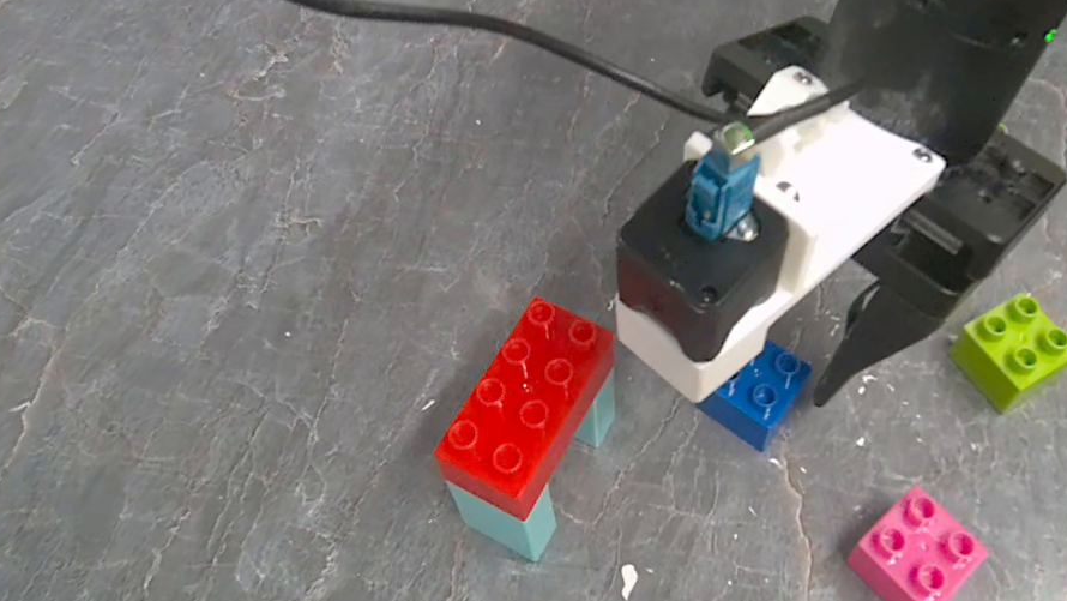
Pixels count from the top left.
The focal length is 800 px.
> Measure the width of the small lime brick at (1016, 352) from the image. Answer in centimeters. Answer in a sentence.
Edge to edge, the small lime brick at (1016, 352) spans 3.8 centimeters.
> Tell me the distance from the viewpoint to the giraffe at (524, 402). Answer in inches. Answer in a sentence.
Relative to the camera, the giraffe at (524, 402) sits at a depth of 10.3 inches.
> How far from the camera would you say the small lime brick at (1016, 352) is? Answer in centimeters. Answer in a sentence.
From the viewpoint of this photo, the small lime brick at (1016, 352) is 30.6 centimeters away.
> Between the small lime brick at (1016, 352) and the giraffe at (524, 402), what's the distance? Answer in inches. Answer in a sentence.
The vector from the small lime brick at (1016, 352) to the giraffe at (524, 402) has a length of 7.4 inches.
